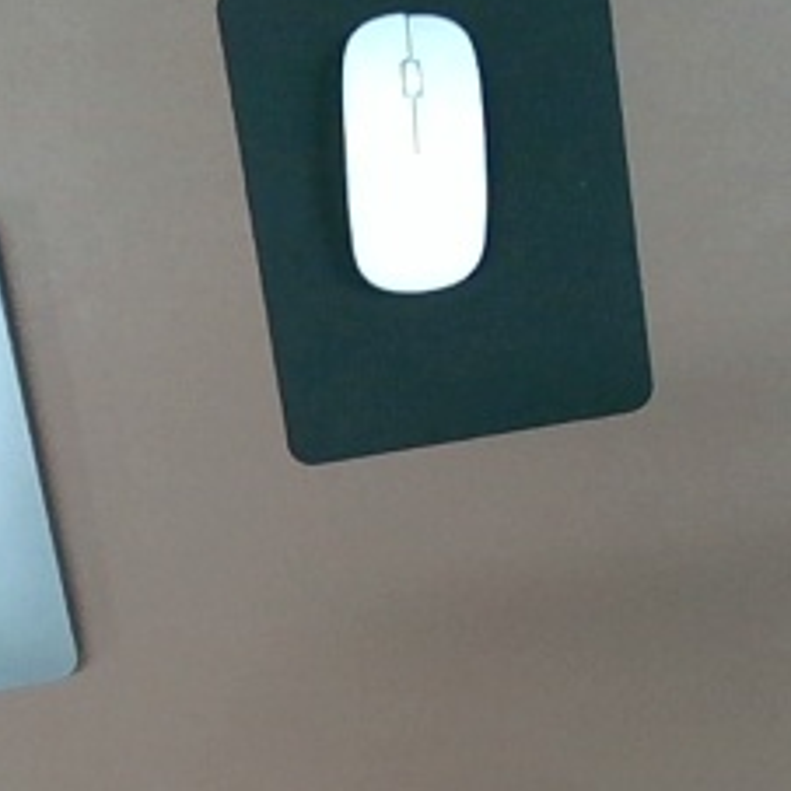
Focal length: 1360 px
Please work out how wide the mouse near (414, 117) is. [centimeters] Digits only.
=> 5.7
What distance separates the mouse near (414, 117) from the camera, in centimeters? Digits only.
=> 55.4
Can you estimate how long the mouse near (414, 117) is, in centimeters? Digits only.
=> 11.2
